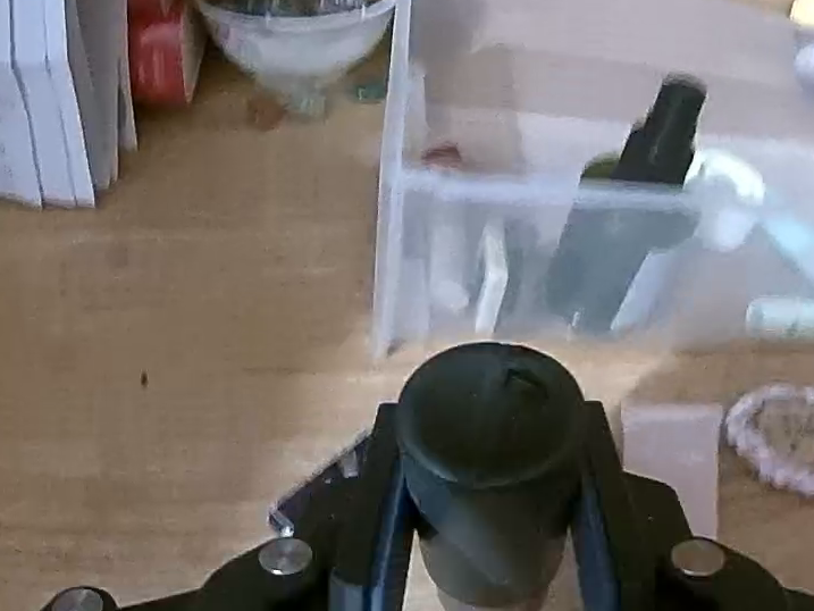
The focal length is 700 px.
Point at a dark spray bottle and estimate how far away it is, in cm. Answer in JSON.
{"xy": [637, 220], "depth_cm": 19.7}
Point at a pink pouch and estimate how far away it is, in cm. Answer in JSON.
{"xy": [671, 448], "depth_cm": 21.2}
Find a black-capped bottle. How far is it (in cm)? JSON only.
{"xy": [492, 470], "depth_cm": 8.7}
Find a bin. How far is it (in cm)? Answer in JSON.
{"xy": [395, 152], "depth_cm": 18.3}
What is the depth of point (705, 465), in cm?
20.7
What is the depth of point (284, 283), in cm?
24.5
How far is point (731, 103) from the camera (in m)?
0.354
